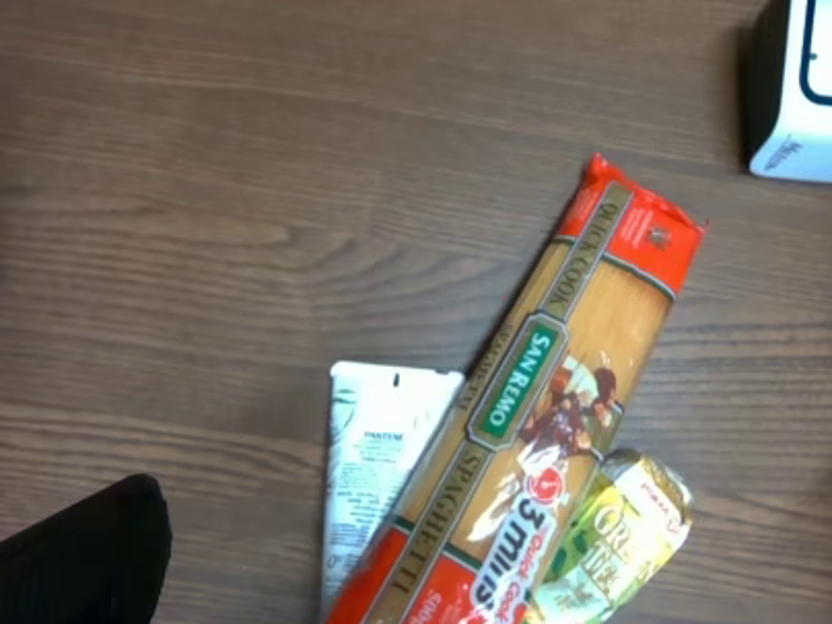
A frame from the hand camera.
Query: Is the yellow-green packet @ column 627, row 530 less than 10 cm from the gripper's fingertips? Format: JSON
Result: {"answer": false}
